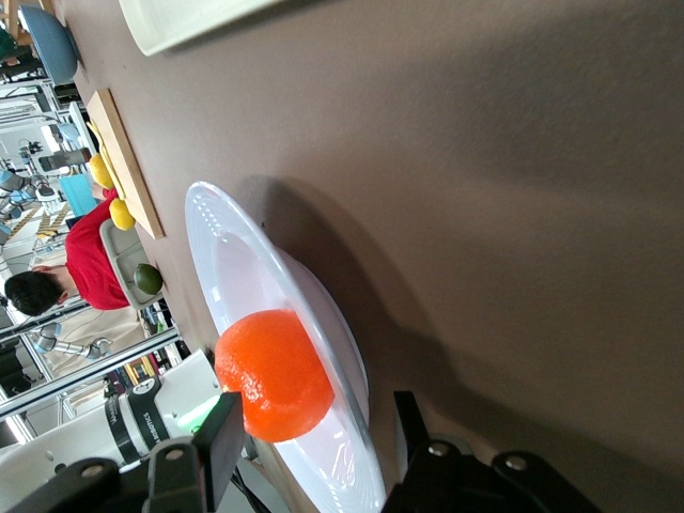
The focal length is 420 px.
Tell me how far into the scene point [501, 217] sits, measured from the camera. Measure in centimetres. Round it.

The distance from the camera to point [501, 217] is 11 cm.

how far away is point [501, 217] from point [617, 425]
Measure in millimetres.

As the crow flies, point [617, 425] to point [501, 217] is 59 mm.

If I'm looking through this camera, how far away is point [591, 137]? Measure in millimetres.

Looking through the camera, point [591, 137] is about 83 mm away.

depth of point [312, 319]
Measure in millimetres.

Point [312, 319] lies at roughly 151 mm from the camera.

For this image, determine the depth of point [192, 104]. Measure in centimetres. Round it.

In this image, the depth of point [192, 104] is roughly 29 cm.

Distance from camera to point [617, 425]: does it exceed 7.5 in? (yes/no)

No.

